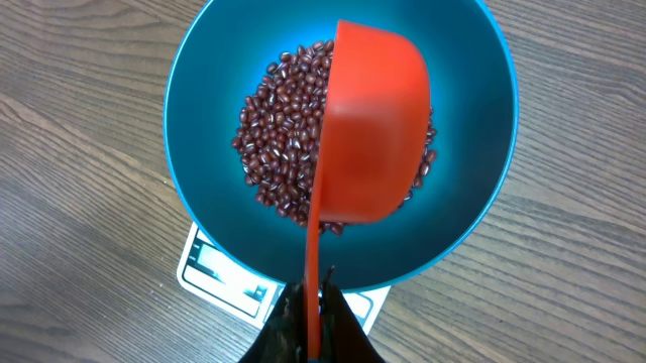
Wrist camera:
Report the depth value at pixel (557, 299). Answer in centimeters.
22.8 centimeters.

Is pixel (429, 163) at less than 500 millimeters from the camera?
yes

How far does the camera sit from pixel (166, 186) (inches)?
10.9 inches or so.

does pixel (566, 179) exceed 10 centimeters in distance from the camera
yes

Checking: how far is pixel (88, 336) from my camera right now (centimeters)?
I'd say 28.5 centimeters.

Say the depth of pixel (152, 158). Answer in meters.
It's roughly 0.278 meters from the lens.

